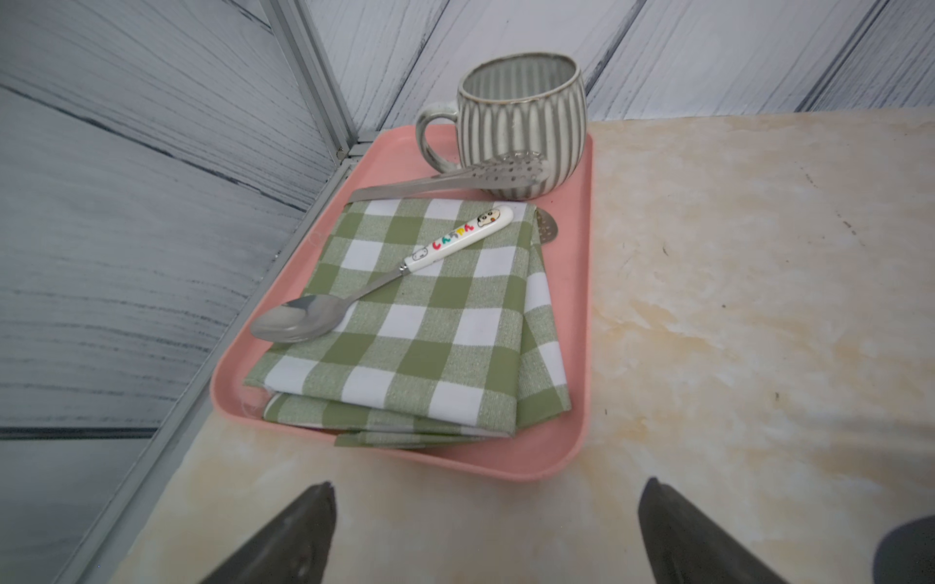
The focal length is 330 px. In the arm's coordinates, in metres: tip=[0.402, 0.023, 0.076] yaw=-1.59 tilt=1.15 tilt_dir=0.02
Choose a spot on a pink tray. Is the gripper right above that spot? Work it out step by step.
Pink tray: at (531, 457)
Where the gripper would land: (491, 527)
Error right in the image ~ 0.020 m
Error up in the image ~ 0.026 m
Image right, in the arm's axes = (cos(yaw), sin(yaw)) = (cos(-1.59), sin(-1.59)) = (-0.019, -1.000)
Image up, in the arm's axes = (-sin(yaw), cos(yaw)) = (1.000, -0.019)
Move = error right * image right + error up * image up = 0.020 * (-0.019, -1.000) + 0.026 * (1.000, -0.019) = (0.026, -0.020) m
Target = tip + move = (0.402, 0.023) + (0.026, -0.020) = (0.428, 0.003) m
Length of the move = sqrt(0.026**2 + (-0.020)**2) = 0.033 m
Lined up (within 0.02 m)? 0.033 >= 0.02, so no
